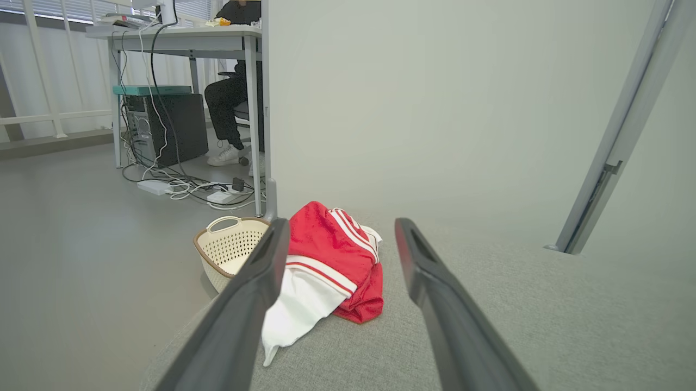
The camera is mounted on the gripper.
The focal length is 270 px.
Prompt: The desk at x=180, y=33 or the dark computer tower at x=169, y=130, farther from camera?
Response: the dark computer tower

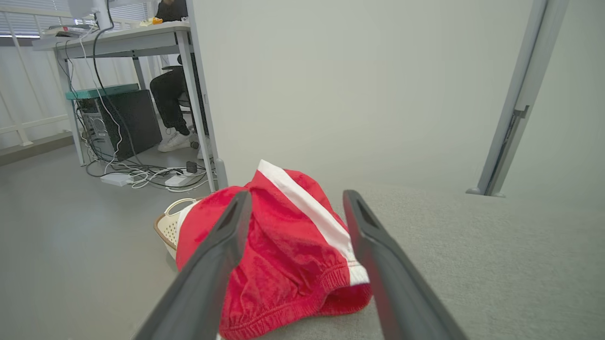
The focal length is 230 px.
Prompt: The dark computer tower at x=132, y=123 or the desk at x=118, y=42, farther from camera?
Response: the dark computer tower

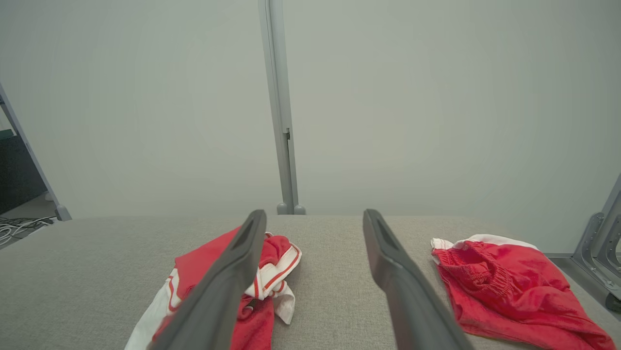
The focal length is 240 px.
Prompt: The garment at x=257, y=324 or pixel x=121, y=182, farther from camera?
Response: pixel x=121, y=182

